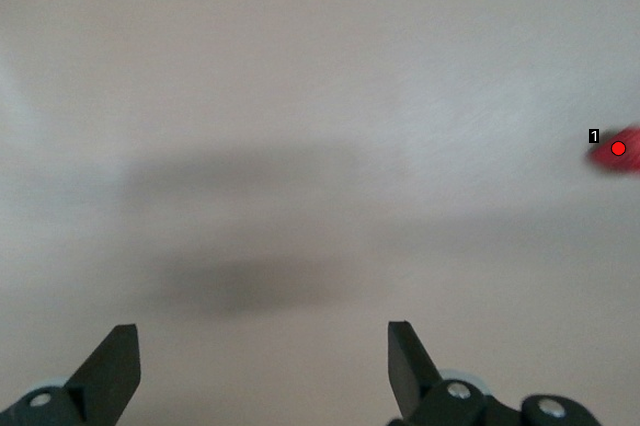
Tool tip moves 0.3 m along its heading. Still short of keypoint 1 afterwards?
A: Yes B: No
B

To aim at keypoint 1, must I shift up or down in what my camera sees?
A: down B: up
B

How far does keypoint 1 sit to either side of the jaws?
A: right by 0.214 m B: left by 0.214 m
A

